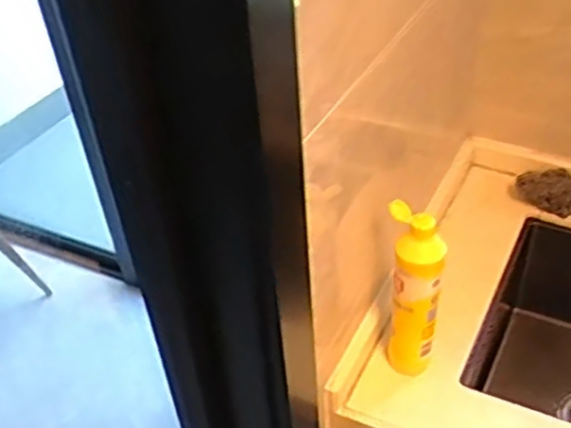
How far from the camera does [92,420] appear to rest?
1736mm

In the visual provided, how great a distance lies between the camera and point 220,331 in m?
0.650

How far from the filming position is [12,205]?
83.31 inches

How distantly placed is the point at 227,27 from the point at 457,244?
0.918 metres

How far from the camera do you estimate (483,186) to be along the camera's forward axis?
1204mm

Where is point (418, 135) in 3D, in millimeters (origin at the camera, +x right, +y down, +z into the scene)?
(236, -139, 1232)

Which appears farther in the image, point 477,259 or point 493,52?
point 477,259

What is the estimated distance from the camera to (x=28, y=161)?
6.898ft

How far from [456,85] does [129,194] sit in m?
0.741

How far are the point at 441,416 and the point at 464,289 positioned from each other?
1.576ft

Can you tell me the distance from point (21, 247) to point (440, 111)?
1.390 meters

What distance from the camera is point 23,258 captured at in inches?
82.60

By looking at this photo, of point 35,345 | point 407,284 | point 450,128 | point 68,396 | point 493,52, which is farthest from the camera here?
point 35,345

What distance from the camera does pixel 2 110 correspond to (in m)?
2.125

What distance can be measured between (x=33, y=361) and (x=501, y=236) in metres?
1.330

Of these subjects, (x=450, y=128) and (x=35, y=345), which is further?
(x=35, y=345)

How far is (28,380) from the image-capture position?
187.0 centimetres

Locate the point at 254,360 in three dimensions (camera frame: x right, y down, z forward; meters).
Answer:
(-0.028, 0.136, 0.646)

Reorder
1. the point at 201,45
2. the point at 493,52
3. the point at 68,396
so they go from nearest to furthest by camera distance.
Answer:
the point at 201,45, the point at 493,52, the point at 68,396

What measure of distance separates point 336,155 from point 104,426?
0.935 m

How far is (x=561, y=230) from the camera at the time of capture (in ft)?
3.562

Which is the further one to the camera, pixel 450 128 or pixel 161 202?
pixel 450 128

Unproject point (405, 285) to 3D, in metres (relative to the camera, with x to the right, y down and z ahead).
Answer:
(0.137, 0.082, 0.789)
